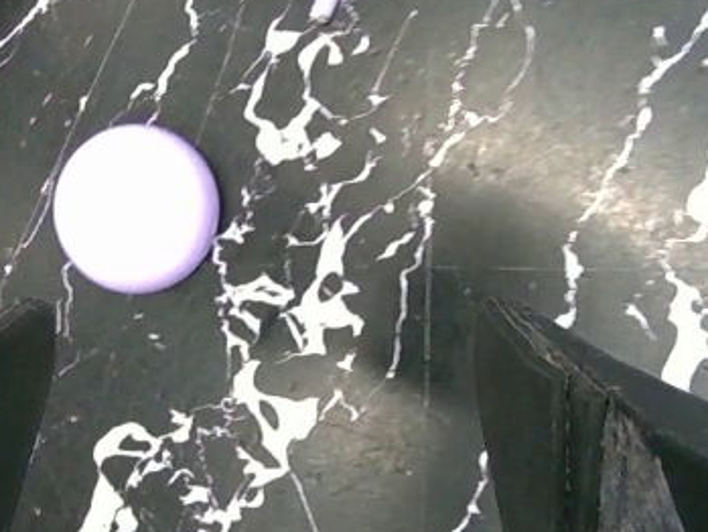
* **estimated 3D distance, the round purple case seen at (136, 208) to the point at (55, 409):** 8 cm.
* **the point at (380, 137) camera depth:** 23 cm.
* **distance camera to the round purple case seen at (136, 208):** 22 cm.
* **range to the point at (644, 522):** 8 cm.
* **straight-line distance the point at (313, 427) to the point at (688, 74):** 14 cm.
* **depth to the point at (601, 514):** 9 cm.
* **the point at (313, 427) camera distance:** 24 cm.
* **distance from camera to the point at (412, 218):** 23 cm.
